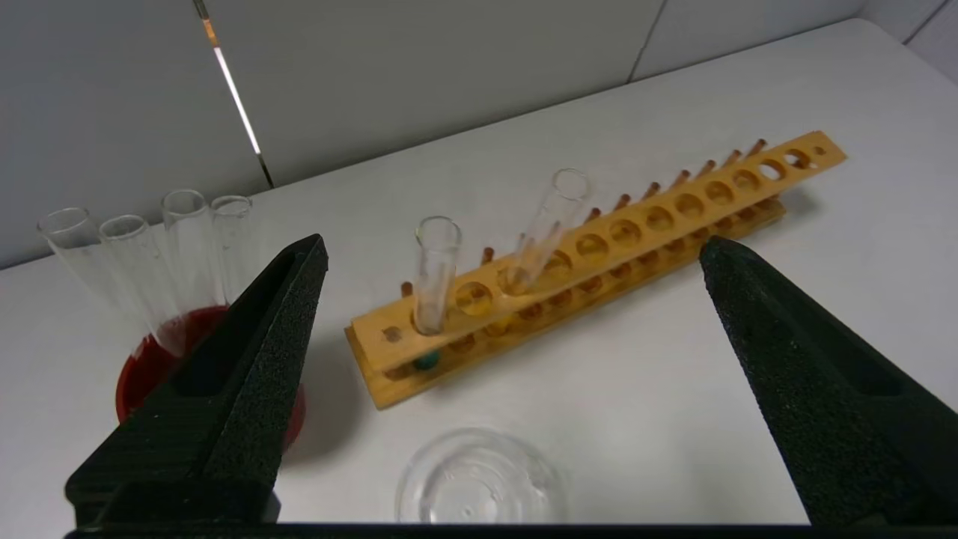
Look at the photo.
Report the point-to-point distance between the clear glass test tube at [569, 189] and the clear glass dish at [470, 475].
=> 8.2 inches
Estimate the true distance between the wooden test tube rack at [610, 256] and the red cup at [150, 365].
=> 11.0 inches
